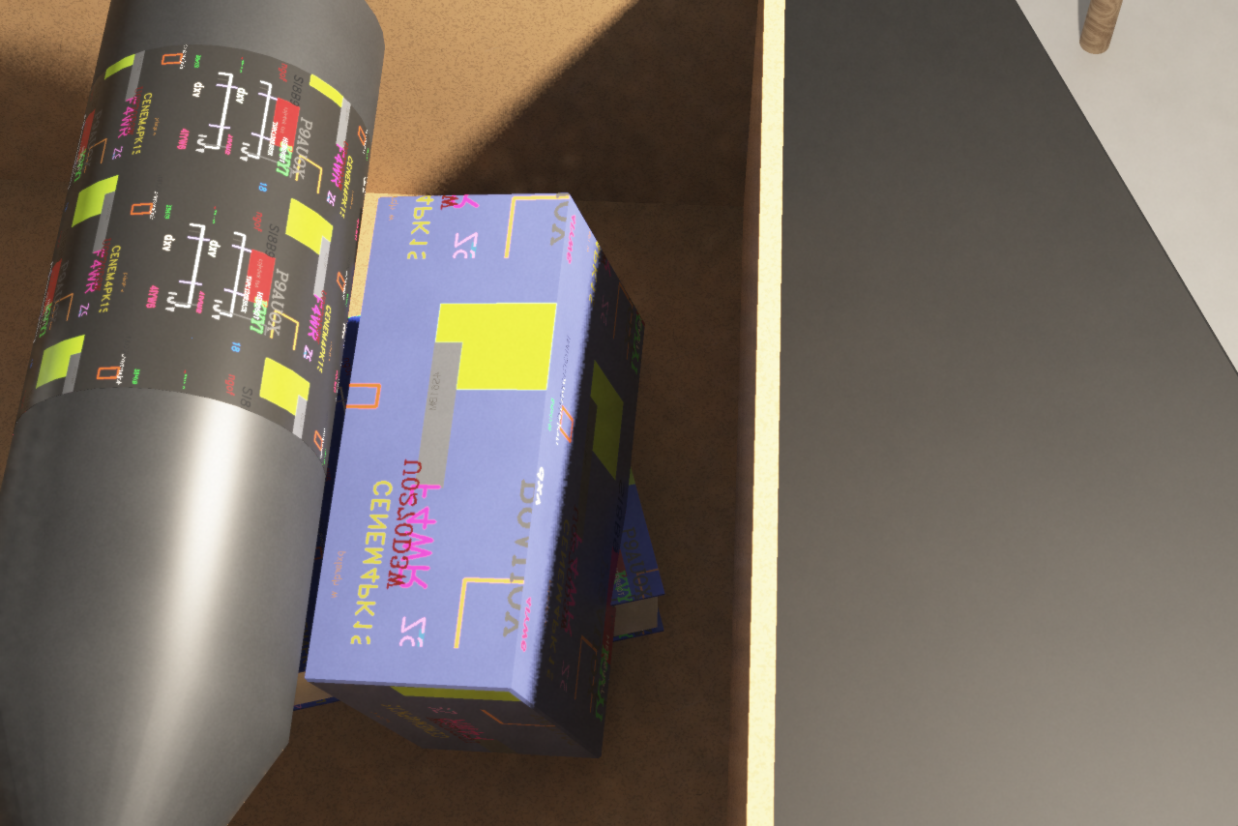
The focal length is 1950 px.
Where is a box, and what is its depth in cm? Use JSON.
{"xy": [482, 479], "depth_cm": 55.2}
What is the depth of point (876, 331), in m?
0.718
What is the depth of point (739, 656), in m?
0.558
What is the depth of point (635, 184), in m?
0.736
